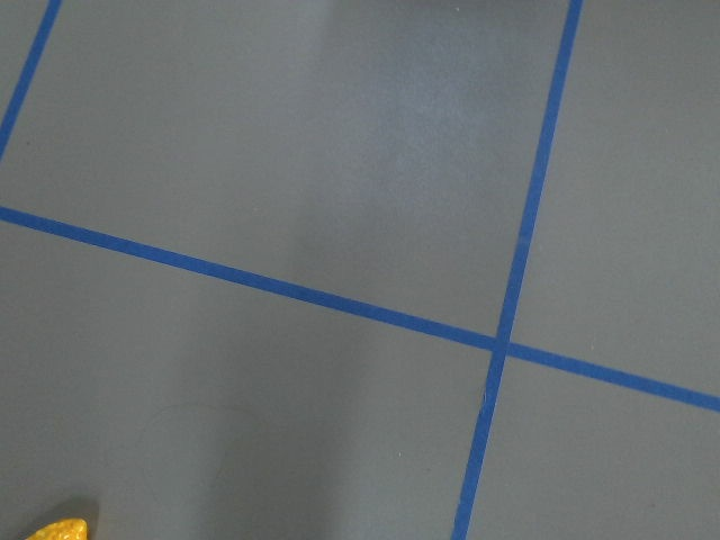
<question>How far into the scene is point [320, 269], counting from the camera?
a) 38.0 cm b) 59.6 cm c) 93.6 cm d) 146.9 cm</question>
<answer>a</answer>
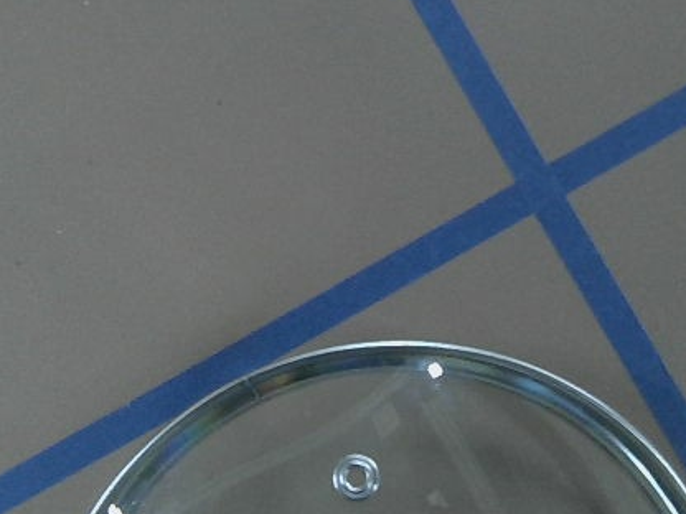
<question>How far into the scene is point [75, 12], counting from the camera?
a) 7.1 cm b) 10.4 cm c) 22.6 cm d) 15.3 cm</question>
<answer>c</answer>
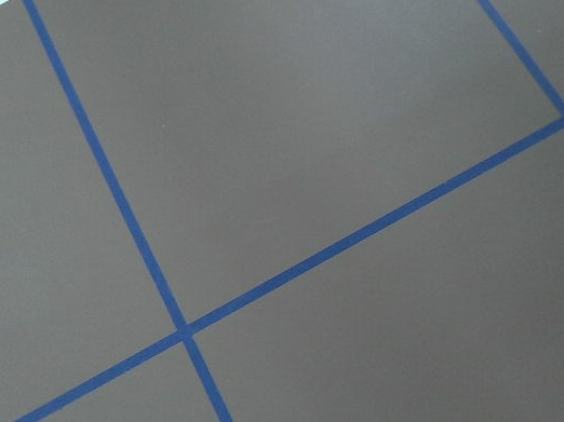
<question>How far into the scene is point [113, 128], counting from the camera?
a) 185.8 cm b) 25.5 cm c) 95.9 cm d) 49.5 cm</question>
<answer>d</answer>
